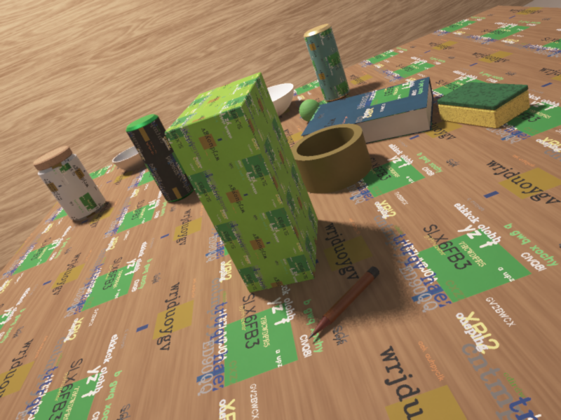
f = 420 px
[request] Tell me the distance from the viewpoint to pixel [497, 358].
[reply] About 26.2 centimetres from the camera.
[request] Looking at this photo, what's the depth of the box at [249, 183]?
[reply] Somewhere near 34.3 centimetres.
[request] How far are the can at [160, 157] and pixel [497, 358] from each other?
[reply] It comes to 52.0 centimetres.
[request] Can you tell me which is farther away, the can at [160, 157] or pixel [219, 300]?
[reply] It's the can at [160, 157].
